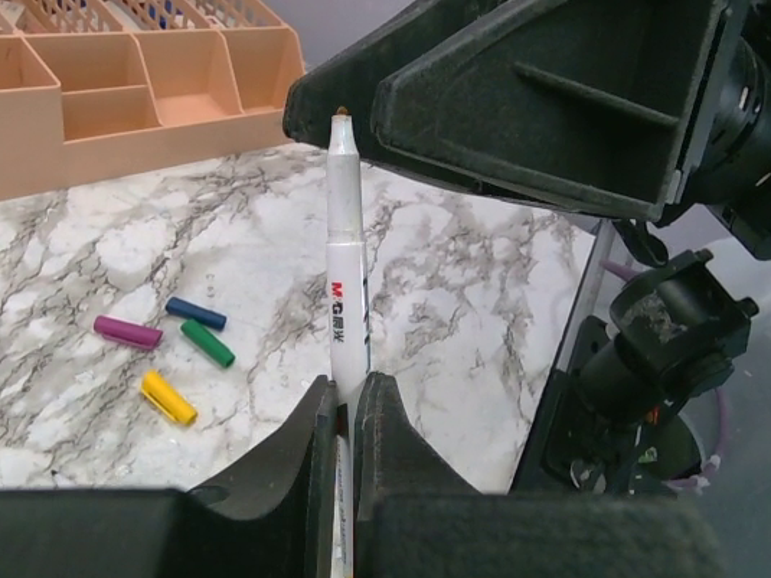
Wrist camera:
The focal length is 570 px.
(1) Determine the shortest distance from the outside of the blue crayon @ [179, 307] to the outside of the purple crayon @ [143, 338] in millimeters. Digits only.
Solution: 23
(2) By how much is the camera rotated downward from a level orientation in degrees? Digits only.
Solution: 42
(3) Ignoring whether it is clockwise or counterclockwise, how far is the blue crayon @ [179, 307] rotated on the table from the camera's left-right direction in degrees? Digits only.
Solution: 8
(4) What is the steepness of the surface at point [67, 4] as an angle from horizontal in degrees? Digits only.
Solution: 88
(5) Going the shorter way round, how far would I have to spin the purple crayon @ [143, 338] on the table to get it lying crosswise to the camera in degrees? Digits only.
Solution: 5
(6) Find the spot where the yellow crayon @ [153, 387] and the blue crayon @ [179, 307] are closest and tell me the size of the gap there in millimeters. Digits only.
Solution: 54
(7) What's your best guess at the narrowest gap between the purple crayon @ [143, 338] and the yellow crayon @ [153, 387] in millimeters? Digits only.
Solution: 23
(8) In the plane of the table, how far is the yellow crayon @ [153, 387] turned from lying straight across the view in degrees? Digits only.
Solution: 33
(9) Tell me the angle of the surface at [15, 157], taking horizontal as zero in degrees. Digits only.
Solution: 89
